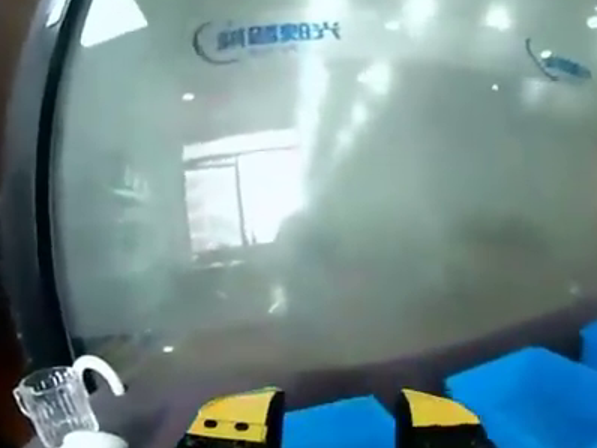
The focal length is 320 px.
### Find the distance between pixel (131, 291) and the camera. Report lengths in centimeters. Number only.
44.7

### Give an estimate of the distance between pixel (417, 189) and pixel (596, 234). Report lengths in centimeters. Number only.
45.8

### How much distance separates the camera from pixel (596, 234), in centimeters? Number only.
46.0

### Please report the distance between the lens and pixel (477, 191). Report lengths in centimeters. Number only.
45.6

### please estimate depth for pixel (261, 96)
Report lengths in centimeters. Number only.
45.7

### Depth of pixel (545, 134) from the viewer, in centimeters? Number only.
46.3

